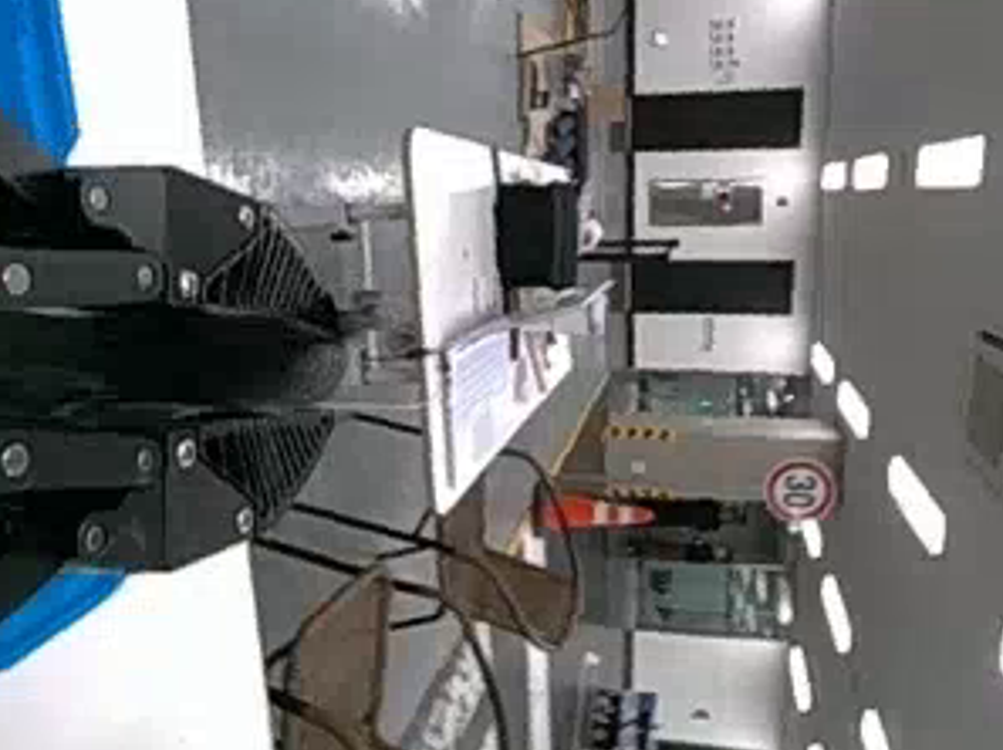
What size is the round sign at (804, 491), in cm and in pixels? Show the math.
True size ≈ 48.7 cm
Edge pixels: (764, 491), (835, 491)
Apparent size = 835 - 764 = 71 px
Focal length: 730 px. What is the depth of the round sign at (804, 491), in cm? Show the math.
Depth = focal length · true size / apparent size = 730 · 48.7 / 71 = 500.7 cm
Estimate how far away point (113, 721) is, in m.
0.44
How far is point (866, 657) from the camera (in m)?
6.42
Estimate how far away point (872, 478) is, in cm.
633.1
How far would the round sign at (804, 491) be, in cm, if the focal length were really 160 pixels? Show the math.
Depth = focal length · true size / apparent size = 160 · 48.7 / 71 = 109.7 cm
